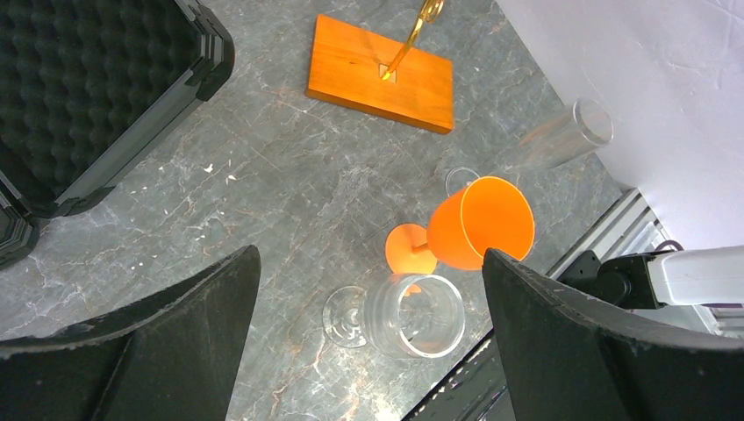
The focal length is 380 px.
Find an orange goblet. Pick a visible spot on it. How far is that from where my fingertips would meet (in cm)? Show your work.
Where the fingertips would meet: at (373, 259), depth ≈ 14.9 cm
Orange goblet: at (482, 221), depth ≈ 39.2 cm
Ahead = object depth − fingertip depth = 39.2 − 14.9 = 24.3 cm
Right of the fingertips ≈ 10.9 cm
Down from the fingertips ≈ -0.8 cm
Straight-line distance = √(ahead² + right² + down²) = √(24.3² + 10.9² + (-0.8)²) = 26.6 cm
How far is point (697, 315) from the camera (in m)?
0.651
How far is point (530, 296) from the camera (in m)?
0.104
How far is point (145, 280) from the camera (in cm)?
36.1
